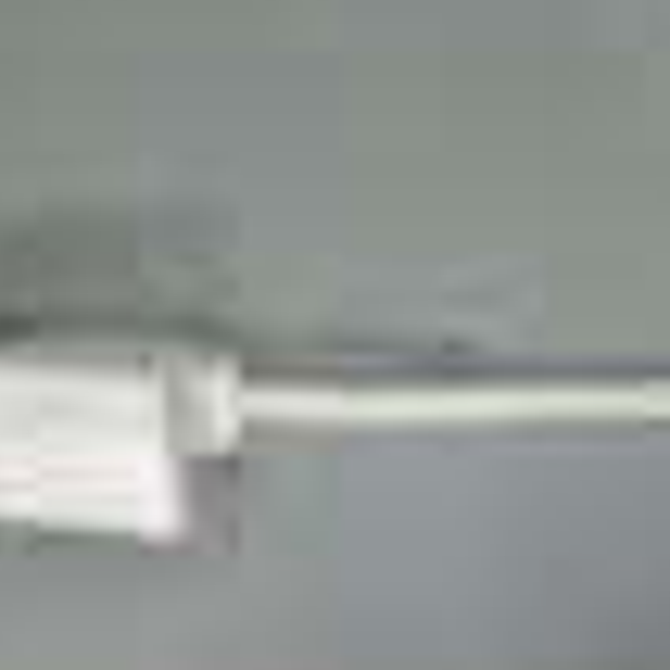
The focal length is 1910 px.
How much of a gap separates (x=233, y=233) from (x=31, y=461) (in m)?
0.05

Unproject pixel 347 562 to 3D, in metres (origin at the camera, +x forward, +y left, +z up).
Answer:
(0.367, -0.003, -0.043)

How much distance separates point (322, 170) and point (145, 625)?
0.325 ft

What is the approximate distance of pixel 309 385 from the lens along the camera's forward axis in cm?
34.6

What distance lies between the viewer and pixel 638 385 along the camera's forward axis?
1.127 ft

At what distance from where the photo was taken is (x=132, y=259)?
0.35m

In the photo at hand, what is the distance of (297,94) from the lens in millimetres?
334

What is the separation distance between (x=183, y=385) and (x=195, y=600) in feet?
0.19

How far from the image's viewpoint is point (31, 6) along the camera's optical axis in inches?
13.11

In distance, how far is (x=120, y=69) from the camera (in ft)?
1.10

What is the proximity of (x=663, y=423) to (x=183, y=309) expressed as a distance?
9.0cm

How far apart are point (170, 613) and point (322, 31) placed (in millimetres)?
118

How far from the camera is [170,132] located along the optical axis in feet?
1.11

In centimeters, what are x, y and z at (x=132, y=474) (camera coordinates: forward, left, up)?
(33.3, 3.4, -2.3)

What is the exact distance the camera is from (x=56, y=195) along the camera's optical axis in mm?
344

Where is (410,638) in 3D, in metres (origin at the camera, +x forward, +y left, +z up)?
(0.372, -0.015, -0.059)

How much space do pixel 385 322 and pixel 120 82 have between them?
0.06 metres

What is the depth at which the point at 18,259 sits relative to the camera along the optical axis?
349 millimetres
